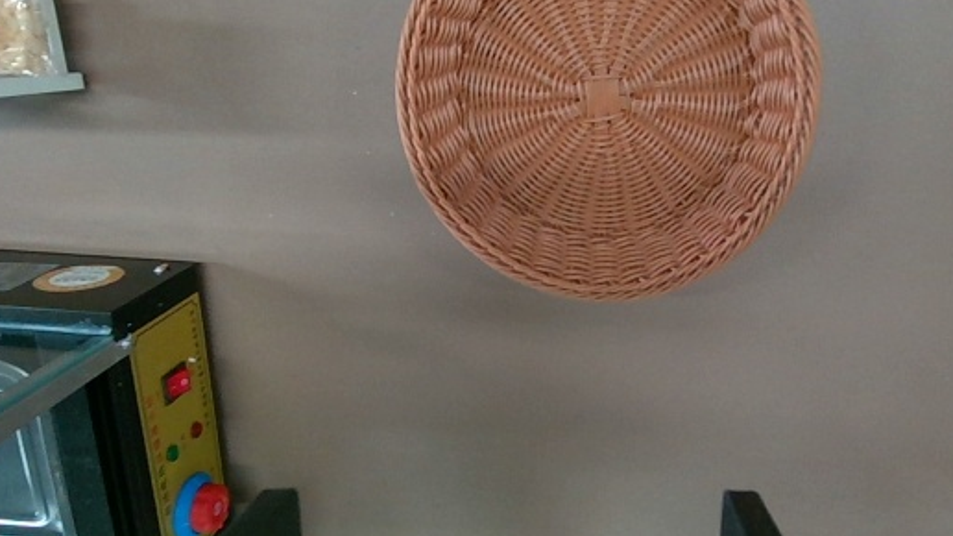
The basket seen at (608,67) is on the left or the right of the end effector? right
In the wrist camera, up or down from the end effector centerline, how far is the basket? Answer in meters. up by 0.140 m
How much approach distance remains between the fingertips and the basket? Answer in meters. 0.393 m
